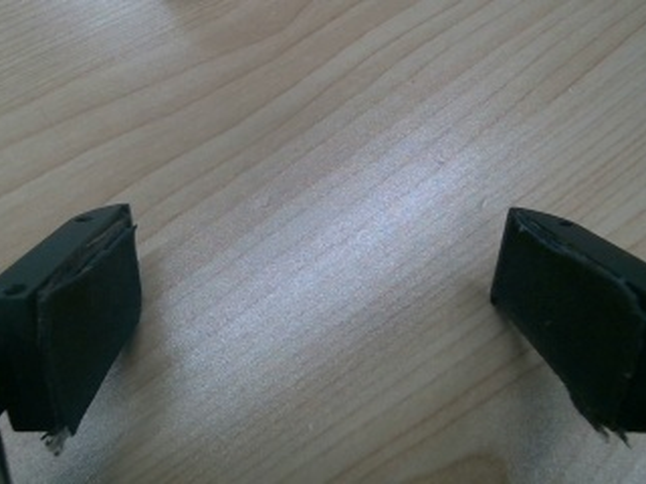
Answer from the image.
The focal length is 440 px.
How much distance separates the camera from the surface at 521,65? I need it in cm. about 14.0 centimeters
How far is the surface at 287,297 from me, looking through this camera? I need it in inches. about 4.0 inches
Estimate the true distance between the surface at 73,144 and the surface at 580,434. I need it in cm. about 14.1 centimeters
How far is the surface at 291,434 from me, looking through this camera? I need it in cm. about 9.1 centimeters
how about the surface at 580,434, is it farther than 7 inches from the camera no
